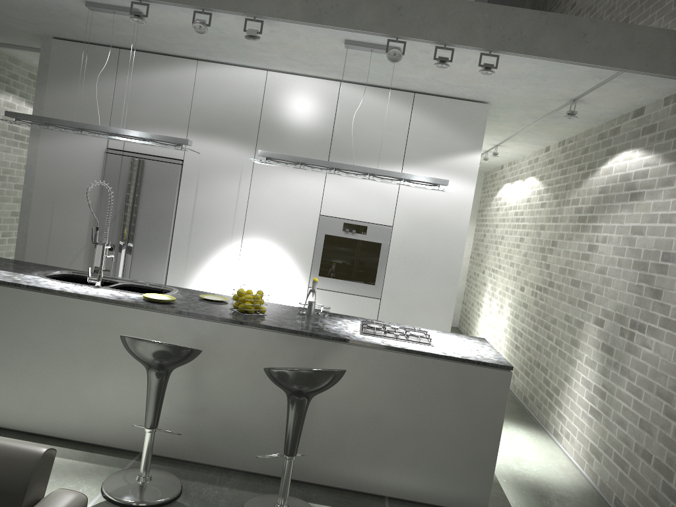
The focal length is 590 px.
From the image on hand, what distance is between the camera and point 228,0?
4.01 metres

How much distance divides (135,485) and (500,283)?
248 inches

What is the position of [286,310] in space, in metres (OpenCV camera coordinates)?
(-0.39, 0.43, 4.36)

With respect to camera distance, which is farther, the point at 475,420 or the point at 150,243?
the point at 150,243

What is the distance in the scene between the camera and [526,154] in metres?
8.11

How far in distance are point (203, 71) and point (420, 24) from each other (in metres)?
2.43

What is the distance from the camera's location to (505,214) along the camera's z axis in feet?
29.1

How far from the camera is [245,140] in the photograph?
18.2 feet

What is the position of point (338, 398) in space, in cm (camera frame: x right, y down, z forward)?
(0, 92, 372)

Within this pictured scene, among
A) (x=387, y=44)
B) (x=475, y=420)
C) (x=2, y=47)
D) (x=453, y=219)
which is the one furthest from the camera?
(x=2, y=47)

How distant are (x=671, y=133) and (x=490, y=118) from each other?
2.17m

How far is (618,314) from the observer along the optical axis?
4.55 metres

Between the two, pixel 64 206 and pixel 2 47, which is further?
pixel 2 47

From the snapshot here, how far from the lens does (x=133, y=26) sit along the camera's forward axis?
480cm

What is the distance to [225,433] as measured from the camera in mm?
3768

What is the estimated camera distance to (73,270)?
15.1 feet

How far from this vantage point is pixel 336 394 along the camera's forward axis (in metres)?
3.72

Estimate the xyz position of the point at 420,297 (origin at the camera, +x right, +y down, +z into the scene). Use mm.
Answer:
(786, 416, 5554)

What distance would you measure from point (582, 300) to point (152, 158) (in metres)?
4.21

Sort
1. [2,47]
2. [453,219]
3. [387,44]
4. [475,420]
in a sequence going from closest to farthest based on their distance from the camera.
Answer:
[475,420] < [387,44] < [453,219] < [2,47]

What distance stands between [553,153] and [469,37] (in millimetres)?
3434

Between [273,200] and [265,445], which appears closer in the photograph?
[265,445]

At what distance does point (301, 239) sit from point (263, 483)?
2470mm
